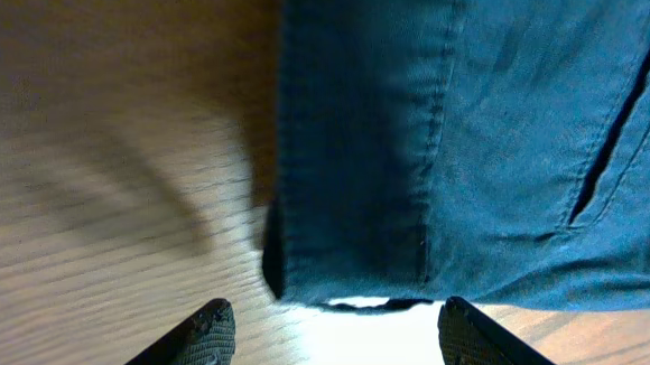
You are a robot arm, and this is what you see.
How far away from the viewer does the wooden worktop at pixel [89, 232] sit? Reply in plain English.
=> Its depth is about 9.7 centimetres.
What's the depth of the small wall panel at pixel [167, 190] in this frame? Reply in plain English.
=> I'd need a view that shows the small wall panel, and this one doesn't.
From the camera, how far is the point at [601, 127]? Reply in plain English.
=> It's about 10.1 centimetres away.
What depth would a depth sensor at the camera report for the navy shorts at pixel [482, 153]? Reply in plain English.
=> Depth: 9.6 centimetres.
How far away does the point at [467, 218] sit from the point where this was shot? Reply in plain English.
=> Approximately 10.4 centimetres.
